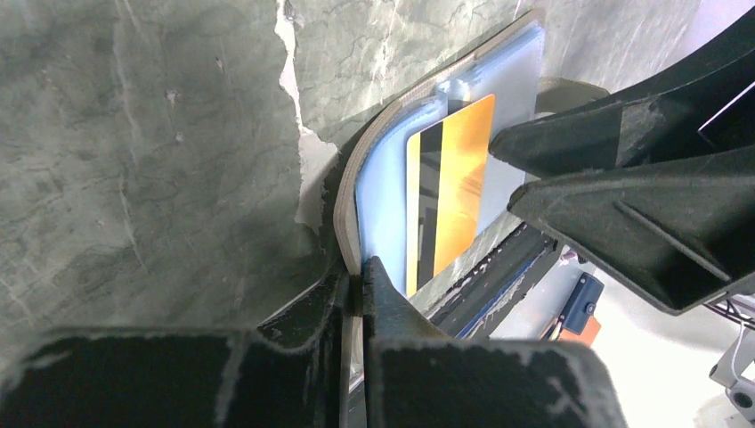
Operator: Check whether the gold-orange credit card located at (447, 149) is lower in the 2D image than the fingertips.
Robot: no
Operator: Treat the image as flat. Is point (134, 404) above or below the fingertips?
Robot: below
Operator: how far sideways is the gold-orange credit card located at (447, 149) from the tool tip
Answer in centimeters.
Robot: 3.5 to the right
